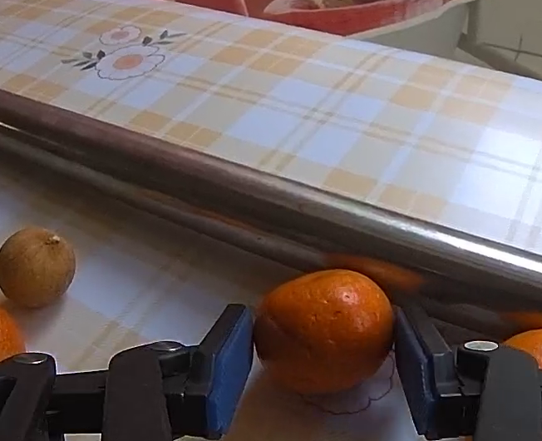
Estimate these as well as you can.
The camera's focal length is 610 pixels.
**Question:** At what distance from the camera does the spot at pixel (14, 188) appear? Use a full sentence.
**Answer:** From the lens, the spot at pixel (14, 188) is about 10.3 inches away.

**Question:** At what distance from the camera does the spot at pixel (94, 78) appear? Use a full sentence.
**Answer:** From the lens, the spot at pixel (94, 78) is about 13.0 inches away.

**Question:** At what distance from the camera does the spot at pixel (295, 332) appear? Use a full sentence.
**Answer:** From the lens, the spot at pixel (295, 332) is about 5.5 inches away.

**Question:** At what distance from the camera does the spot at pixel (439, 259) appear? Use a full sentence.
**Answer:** From the lens, the spot at pixel (439, 259) is about 6.8 inches away.

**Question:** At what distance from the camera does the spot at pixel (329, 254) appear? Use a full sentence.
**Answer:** From the lens, the spot at pixel (329, 254) is about 7.5 inches away.

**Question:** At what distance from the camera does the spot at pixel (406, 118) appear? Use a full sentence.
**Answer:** From the lens, the spot at pixel (406, 118) is about 10.9 inches away.

